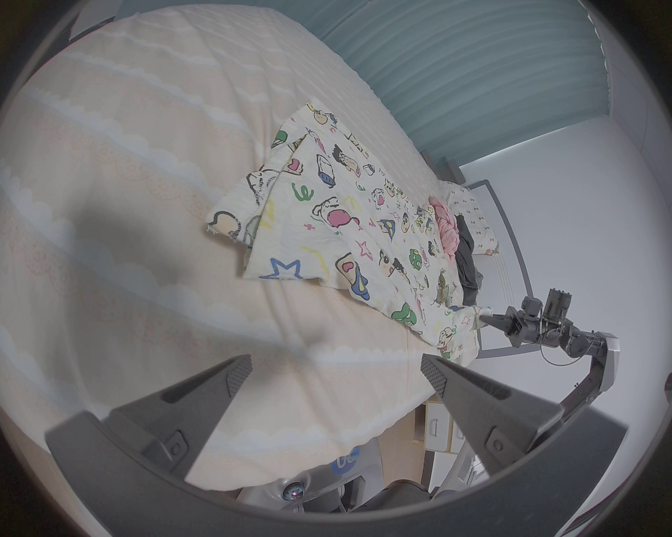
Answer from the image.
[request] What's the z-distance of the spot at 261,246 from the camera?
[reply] 3.9 in.
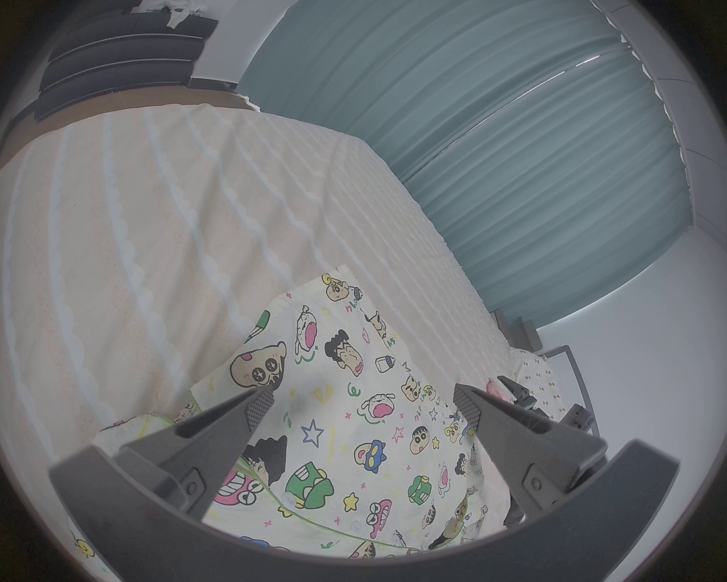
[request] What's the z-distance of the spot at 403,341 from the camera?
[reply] 12.6 in.
